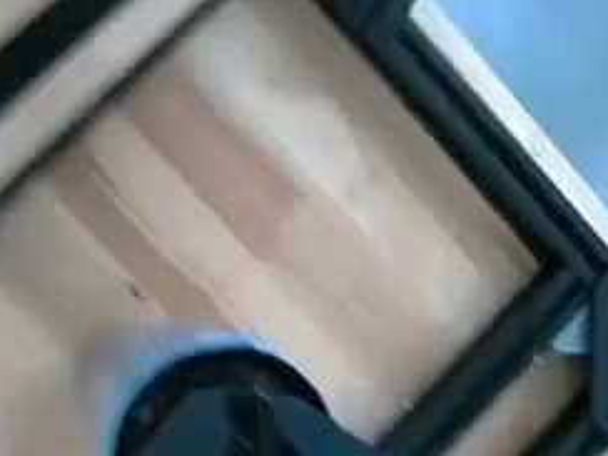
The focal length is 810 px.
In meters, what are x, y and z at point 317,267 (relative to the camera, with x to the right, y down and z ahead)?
(0.005, 0.018, 0.361)

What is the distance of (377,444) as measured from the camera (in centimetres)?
35.9

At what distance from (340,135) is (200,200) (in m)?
0.070

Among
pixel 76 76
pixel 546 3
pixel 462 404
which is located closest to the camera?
pixel 76 76

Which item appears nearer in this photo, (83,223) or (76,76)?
(76,76)

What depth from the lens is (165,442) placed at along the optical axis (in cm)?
8.3

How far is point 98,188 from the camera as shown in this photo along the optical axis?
13.18 inches

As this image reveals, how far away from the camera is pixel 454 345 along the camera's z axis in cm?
37.8

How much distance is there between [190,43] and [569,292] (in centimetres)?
20.0

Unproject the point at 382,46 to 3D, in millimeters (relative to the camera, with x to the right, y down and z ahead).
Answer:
(32, -78, 363)

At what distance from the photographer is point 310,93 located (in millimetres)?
366

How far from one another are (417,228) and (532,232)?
53mm

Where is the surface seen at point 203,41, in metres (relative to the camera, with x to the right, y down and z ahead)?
(-0.045, -0.080, 0.354)

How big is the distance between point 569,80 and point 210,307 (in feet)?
3.966

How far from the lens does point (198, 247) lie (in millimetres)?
346

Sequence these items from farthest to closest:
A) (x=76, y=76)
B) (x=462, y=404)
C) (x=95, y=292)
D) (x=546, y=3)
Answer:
1. (x=546, y=3)
2. (x=462, y=404)
3. (x=95, y=292)
4. (x=76, y=76)

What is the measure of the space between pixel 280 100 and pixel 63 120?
107mm

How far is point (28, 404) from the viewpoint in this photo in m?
0.319

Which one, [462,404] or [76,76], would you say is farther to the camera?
[462,404]

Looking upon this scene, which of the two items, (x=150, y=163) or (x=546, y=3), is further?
(x=546, y=3)

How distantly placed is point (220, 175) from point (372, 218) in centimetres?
7.1

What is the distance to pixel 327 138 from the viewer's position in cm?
36.7

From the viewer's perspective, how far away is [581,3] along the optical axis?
1.444 m
